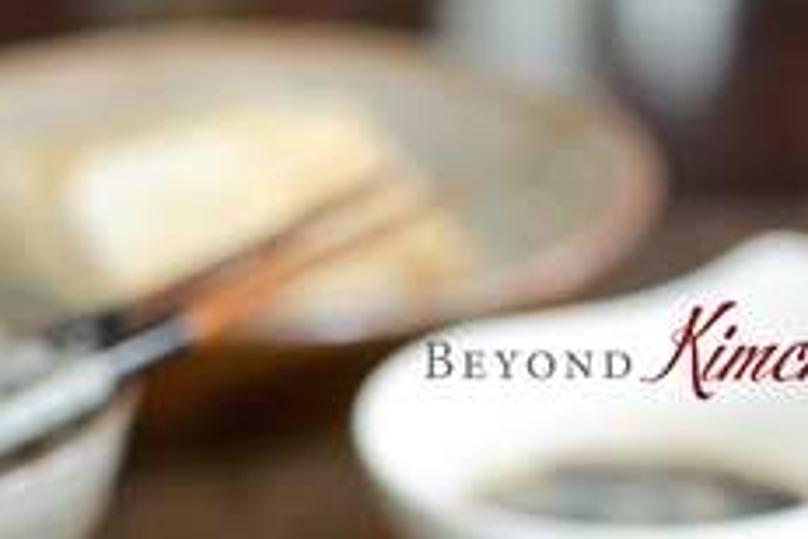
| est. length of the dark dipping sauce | 5.7 cm |
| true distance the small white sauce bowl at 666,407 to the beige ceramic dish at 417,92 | 17.3 cm |
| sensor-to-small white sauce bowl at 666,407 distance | 68.7 cm |
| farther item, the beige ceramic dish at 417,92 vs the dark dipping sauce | the beige ceramic dish |
